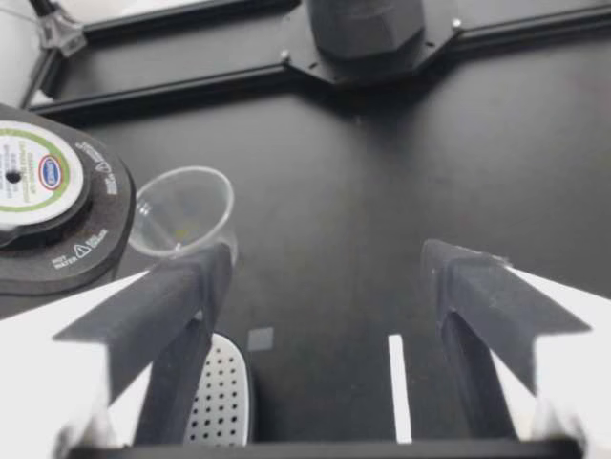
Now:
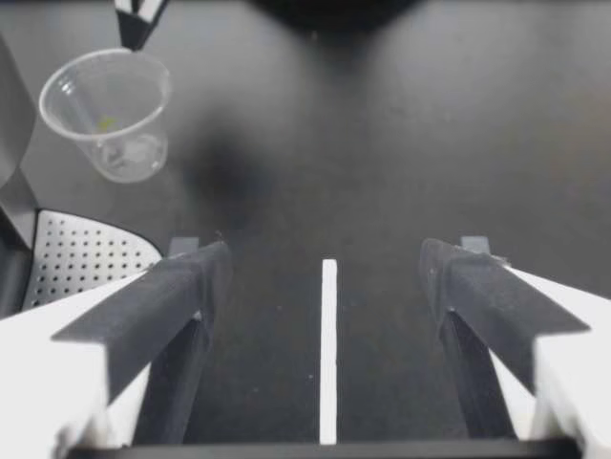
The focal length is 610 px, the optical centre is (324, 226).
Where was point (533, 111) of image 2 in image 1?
[578, 160]
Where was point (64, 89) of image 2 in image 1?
[142, 211]
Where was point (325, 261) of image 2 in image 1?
[390, 337]
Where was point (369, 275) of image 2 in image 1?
[434, 347]
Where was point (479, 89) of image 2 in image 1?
[522, 146]
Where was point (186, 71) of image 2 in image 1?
[247, 172]
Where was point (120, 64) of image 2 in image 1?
[187, 181]
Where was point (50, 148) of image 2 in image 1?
[137, 261]
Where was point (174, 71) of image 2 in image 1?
[236, 173]
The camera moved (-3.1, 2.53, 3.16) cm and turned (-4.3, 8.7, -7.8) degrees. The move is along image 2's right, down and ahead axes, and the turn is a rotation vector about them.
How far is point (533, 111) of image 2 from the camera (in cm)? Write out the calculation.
Same point in image 1: (578, 160)
Lens distortion: small
Corrected for the turn = (578, 160) rotated by (4.3, -8.7, 7.8) degrees = (486, 145)
Disparity in x = 486 - 533 = -47 px
Pixels from centre = 486 - 324 = 162 px
Depth = (focal length * move right - pixels from centre * move ahead) / disparity = (610 * (-3.1) - 162 * 3.16) / (-47) = (-1891 - 511.92) / (-47) = -2402.92 / (-47) = 51.1 cm
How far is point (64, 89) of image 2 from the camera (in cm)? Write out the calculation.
Same point in image 1: (142, 211)
Lens distortion: small
Corrected for the turn = (142, 211) rotated by (4.3, -8.7, 7.8) degrees = (41, 130)
Disparity in y = 130 - 89 = 41 px
Pixels from centre = 130 - 226 = -96 px
Depth = (focal length * move down - pixels from centre * move ahead) / disparity = (610 * 2.53 - (-96) * 3.16) / 41 = (1543.3 - (-303.36)) / 41 = 1846.66 / 41 = 45.0 cm
